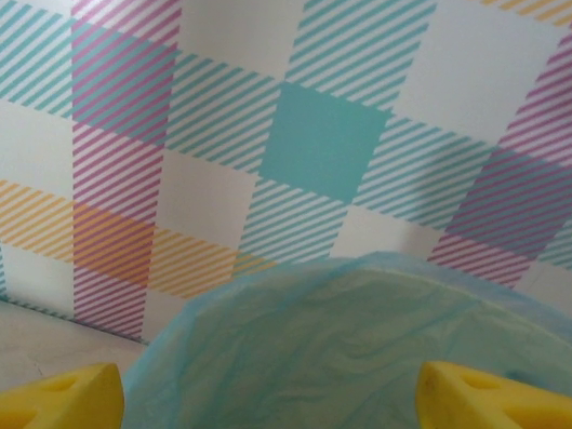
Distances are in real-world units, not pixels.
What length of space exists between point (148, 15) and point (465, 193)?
29.4cm

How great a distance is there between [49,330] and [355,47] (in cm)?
44.6

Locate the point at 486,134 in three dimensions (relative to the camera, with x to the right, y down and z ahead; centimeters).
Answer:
(15.6, -6.2, 34.0)

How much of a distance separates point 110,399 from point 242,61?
29.2cm

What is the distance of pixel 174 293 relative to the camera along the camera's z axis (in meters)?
0.468

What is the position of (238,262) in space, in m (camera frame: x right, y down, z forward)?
(-0.049, 0.049, 0.435)

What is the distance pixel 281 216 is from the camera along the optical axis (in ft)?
1.316

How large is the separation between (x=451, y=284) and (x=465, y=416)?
0.583ft

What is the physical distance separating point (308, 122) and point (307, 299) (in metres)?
0.182

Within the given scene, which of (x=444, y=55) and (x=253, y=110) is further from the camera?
(x=253, y=110)

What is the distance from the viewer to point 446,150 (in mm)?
350

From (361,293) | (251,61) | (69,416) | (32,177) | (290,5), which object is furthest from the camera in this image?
(32,177)

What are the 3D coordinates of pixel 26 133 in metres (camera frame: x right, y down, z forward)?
(-0.244, -0.076, 0.385)

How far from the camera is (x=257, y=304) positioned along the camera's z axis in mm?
190

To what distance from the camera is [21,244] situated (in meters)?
0.459

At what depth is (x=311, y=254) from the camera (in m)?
0.420

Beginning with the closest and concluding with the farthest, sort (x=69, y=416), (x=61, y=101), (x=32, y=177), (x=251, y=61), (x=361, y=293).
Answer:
(x=69, y=416), (x=361, y=293), (x=251, y=61), (x=61, y=101), (x=32, y=177)

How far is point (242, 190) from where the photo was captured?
1.283 feet

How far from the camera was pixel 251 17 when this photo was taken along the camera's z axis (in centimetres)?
31.4

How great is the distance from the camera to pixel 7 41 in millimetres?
343

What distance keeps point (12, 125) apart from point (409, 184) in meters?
0.365

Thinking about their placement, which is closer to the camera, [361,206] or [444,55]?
[444,55]

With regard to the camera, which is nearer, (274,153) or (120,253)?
(274,153)
